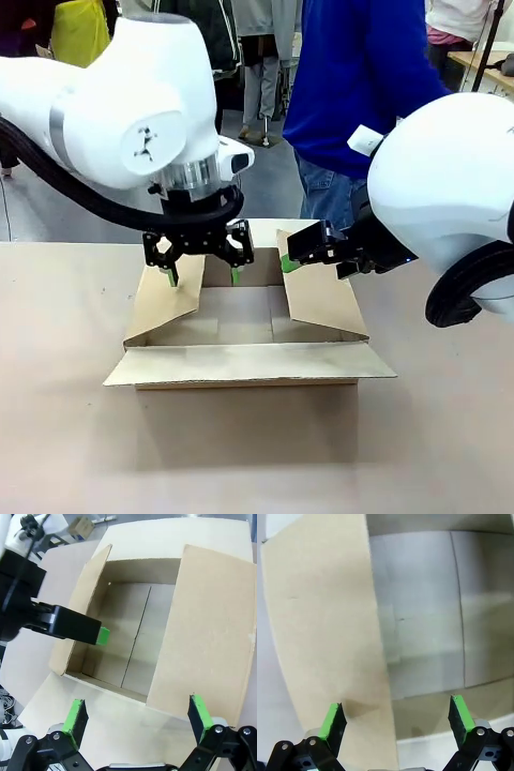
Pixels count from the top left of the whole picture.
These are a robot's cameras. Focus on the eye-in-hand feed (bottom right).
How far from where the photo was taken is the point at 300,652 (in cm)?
16.3

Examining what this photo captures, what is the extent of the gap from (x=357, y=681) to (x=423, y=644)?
0.158m

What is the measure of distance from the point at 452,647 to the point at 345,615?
0.200m

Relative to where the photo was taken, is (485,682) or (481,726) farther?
(485,682)

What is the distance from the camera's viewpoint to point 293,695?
185mm

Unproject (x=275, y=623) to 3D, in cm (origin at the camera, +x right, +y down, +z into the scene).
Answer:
(-10.6, -1.9, 16.6)

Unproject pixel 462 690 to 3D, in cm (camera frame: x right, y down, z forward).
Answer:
(13.0, 8.0, 30.2)

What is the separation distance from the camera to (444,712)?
0.885 feet

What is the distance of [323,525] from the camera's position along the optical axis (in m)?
0.126

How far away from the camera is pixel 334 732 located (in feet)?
0.363

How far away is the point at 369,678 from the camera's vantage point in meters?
0.144

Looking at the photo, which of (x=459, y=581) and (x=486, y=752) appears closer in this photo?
(x=486, y=752)

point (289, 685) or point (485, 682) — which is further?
point (485, 682)

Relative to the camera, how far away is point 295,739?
33.2cm

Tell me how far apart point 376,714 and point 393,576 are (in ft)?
0.609

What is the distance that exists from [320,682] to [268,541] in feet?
0.489

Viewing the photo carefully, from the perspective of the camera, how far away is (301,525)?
0.133 meters
